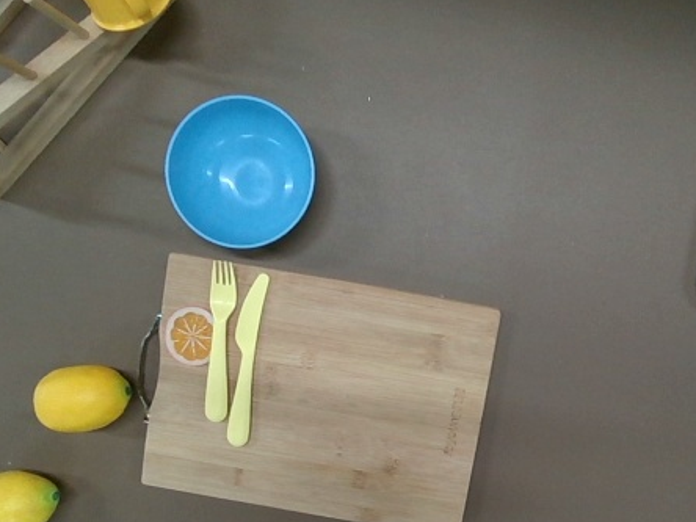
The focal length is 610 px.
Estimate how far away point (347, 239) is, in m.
0.604
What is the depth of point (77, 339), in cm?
61.3
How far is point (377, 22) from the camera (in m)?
0.584
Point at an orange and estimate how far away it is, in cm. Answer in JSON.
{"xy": [190, 326], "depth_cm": 59.7}
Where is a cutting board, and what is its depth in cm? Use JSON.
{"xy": [370, 375], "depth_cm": 60.4}
